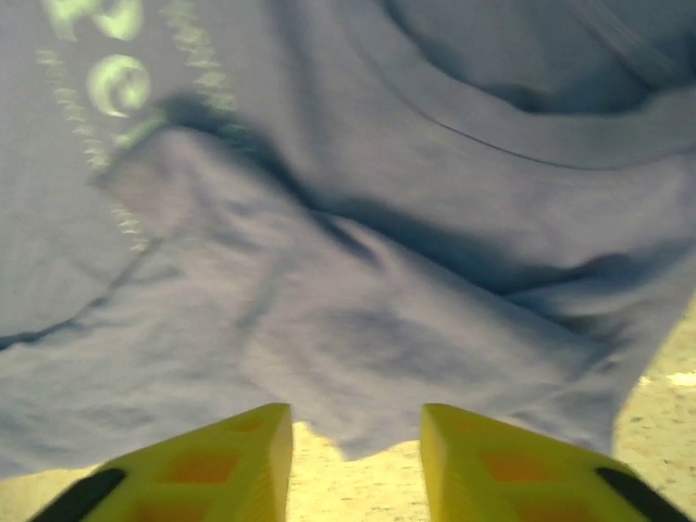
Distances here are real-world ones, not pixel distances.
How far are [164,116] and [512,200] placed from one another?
0.162 metres

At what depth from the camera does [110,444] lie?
28.7cm

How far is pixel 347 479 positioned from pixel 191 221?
154 millimetres

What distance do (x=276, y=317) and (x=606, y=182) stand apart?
148 millimetres

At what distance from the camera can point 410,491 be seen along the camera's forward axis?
0.680 ft

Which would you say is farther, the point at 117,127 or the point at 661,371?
the point at 117,127

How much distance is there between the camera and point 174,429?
25.7 centimetres

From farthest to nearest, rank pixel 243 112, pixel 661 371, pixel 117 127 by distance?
pixel 117 127 > pixel 243 112 > pixel 661 371

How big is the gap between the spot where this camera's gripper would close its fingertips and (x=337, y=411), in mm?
123

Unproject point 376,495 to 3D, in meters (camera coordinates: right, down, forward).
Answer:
(0.014, 0.117, 0.216)

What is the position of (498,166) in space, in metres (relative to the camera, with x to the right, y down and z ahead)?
(0.054, -0.036, 0.155)

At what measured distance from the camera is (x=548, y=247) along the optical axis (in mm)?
156

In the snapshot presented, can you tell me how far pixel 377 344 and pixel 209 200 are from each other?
0.104 meters

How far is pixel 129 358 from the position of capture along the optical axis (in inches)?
10.06

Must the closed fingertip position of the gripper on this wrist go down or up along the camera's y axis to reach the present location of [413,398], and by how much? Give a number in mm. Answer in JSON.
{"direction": "down", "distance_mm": 26}

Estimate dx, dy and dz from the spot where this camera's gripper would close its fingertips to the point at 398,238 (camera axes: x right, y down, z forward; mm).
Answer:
(19, -46, 82)

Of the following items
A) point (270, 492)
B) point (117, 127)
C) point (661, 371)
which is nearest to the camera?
point (270, 492)

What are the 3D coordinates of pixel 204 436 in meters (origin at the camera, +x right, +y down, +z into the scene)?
(-0.025, 0.030, 0.074)

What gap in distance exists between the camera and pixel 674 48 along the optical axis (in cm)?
12.9

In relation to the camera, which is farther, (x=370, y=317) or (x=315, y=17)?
(x=370, y=317)

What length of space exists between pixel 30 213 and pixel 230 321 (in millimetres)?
148

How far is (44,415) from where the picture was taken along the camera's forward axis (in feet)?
1.009

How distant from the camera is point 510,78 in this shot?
0.146 metres

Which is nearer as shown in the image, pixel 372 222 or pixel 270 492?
pixel 270 492

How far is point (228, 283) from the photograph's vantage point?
213mm

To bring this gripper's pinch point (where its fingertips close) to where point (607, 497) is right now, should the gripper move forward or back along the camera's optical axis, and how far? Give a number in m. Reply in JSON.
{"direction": "back", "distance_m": 0.038}

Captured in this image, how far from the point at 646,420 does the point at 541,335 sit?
5.0 centimetres
